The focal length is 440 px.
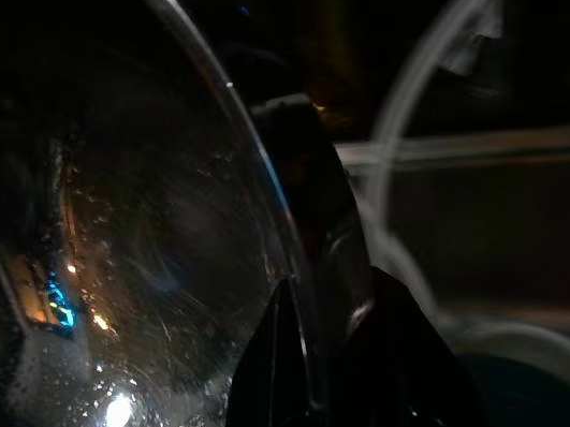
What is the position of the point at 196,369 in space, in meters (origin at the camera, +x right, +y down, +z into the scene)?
(-0.027, 0.048, 0.134)

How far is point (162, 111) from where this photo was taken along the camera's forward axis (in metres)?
0.12

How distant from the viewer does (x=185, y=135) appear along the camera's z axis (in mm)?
113

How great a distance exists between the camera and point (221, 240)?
0.12 m

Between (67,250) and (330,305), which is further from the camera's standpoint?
(67,250)

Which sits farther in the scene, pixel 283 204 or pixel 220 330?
pixel 220 330

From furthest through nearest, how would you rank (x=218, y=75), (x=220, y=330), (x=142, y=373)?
1. (x=142, y=373)
2. (x=220, y=330)
3. (x=218, y=75)

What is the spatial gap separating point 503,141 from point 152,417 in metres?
0.36

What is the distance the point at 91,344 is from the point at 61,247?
0.04 m

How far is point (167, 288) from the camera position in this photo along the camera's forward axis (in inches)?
5.31

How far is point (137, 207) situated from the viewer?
0.443 ft

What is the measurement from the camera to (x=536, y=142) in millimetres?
365

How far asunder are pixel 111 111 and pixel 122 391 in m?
0.10

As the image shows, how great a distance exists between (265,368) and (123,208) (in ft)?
0.29

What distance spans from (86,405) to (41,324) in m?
0.04

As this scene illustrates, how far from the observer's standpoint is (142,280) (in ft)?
0.46

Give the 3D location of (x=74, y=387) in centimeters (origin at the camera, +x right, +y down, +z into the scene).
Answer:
(-7.7, 6.4, 16.1)

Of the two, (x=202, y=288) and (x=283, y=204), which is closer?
(x=283, y=204)

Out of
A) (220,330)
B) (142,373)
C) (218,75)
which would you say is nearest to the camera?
(218,75)

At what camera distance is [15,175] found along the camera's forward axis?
0.15 meters

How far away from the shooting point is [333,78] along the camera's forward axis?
0.42 meters

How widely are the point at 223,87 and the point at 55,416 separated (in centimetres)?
15.8

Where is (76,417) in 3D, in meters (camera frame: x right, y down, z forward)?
(-0.075, 0.074, 0.159)
